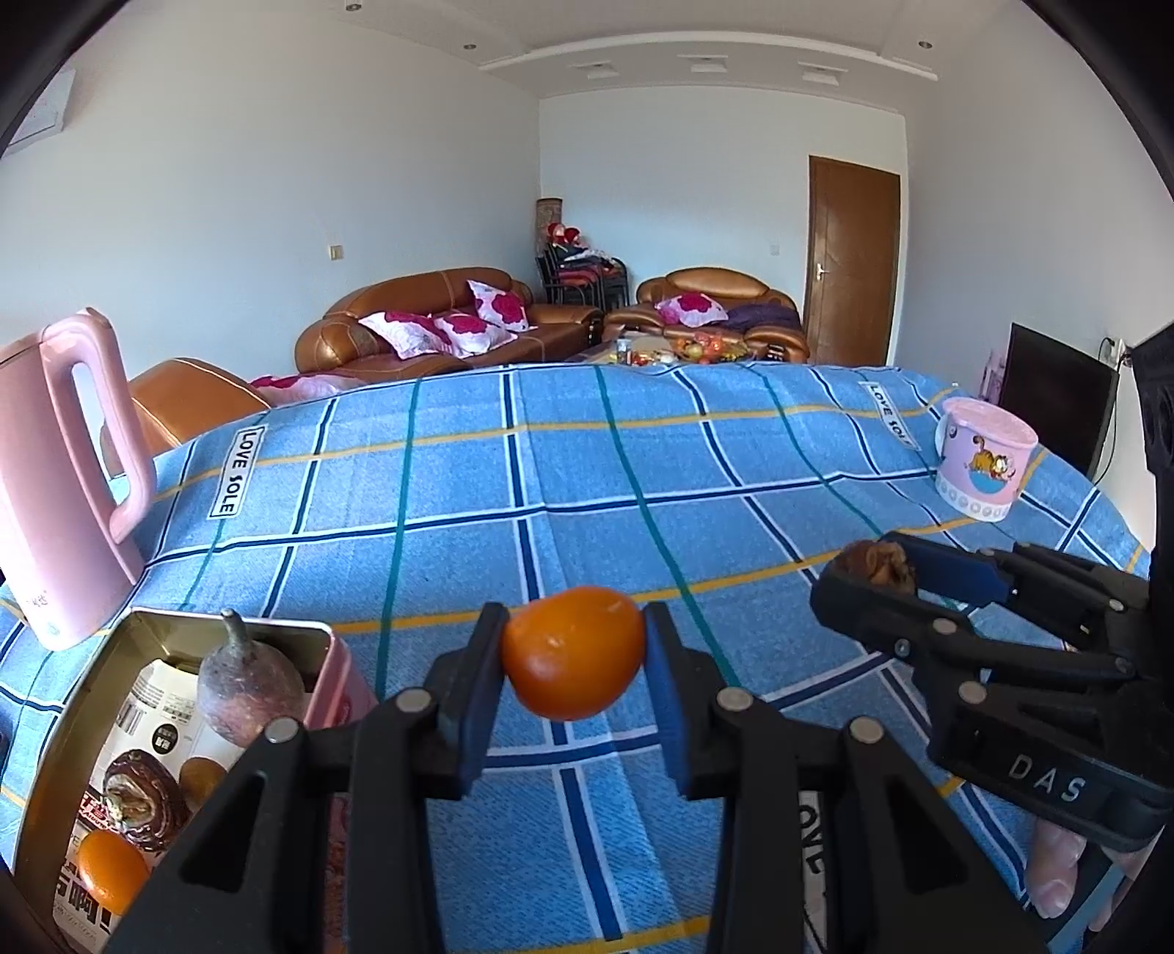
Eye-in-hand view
1. If the frame were rotated by one half-turn, where would the purple fruit @ column 250, row 684 sit relative to the orange fruit @ column 572, row 647, left or right?
Right
2. Starting above the orange fruit @ column 572, row 647, does the gripper need to move right in the image to reach the purple fruit @ column 250, row 684?
No
